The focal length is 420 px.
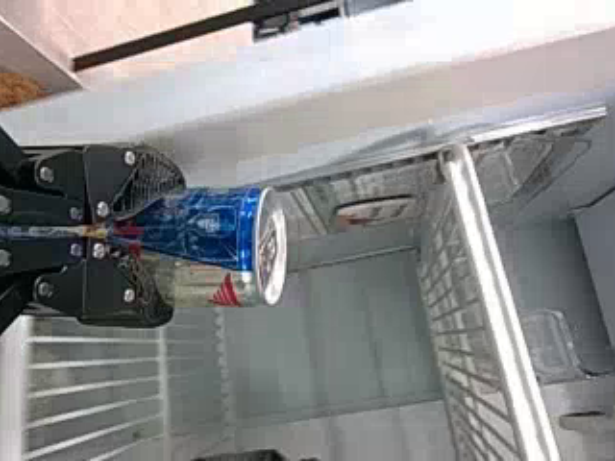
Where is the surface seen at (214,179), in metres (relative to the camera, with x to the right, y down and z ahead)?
(-0.059, -0.032, 0.265)

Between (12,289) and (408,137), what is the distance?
21.0 cm

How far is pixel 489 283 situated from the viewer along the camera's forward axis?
0.680ft

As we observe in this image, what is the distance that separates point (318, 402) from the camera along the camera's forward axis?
546mm

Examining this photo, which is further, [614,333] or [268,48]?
[614,333]

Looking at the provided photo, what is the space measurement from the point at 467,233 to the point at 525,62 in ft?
0.285

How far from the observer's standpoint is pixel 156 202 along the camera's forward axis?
15.7cm

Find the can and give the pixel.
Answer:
[223, 227]

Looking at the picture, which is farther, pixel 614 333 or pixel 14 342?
pixel 614 333

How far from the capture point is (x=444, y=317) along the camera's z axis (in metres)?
0.424

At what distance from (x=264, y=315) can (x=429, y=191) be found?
0.320m

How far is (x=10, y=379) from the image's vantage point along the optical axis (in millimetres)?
244

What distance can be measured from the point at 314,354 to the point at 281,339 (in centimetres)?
4.9

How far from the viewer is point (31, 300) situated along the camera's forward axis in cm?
12.6

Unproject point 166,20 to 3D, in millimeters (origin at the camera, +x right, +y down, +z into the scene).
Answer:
(-674, -1007, 1983)

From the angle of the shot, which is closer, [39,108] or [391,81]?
[391,81]

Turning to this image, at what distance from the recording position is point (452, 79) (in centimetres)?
20.3

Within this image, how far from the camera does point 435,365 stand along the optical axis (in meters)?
0.524
